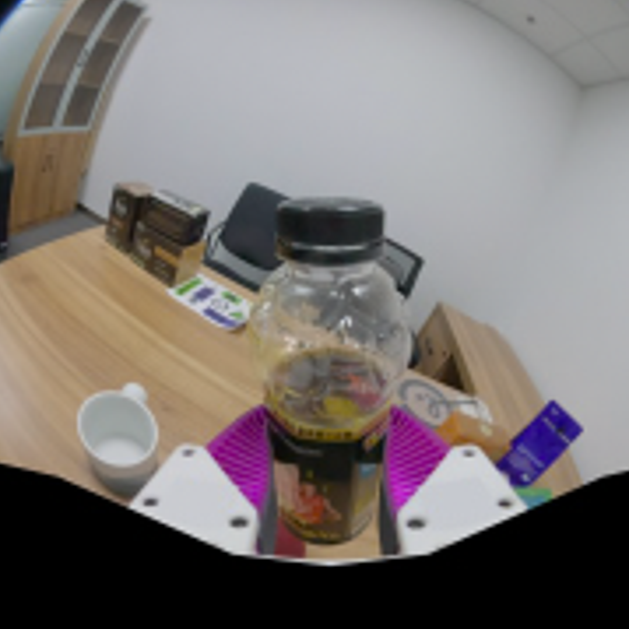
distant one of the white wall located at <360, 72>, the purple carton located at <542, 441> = the white wall
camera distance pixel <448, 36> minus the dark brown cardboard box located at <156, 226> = 2 ft
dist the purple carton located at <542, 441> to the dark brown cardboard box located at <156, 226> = 3 ft
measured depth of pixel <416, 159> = 5 ft
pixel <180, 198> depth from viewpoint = 2 ft
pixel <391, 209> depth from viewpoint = 5 ft
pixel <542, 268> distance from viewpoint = 4 ft
